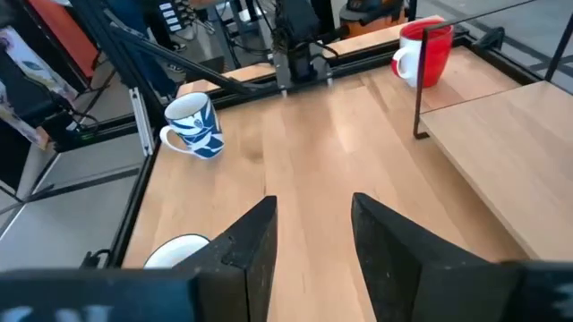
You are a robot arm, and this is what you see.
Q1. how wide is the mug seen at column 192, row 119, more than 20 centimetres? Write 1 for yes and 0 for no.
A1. 0

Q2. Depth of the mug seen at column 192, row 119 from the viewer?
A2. 49.5 centimetres.

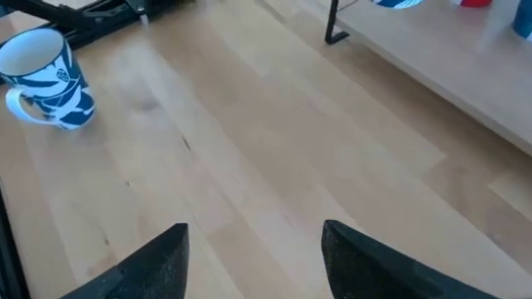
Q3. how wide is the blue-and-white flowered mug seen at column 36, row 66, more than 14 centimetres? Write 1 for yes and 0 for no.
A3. 0

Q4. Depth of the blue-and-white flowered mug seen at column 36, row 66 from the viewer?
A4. 36.7 centimetres.

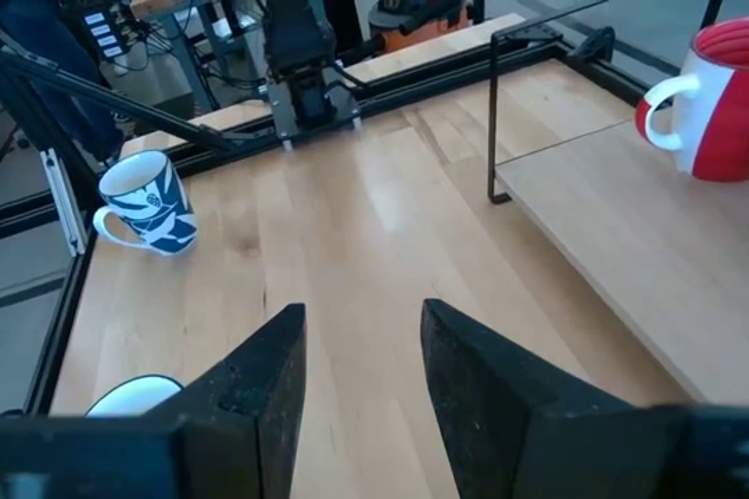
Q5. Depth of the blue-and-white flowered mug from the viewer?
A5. 48.3 centimetres.

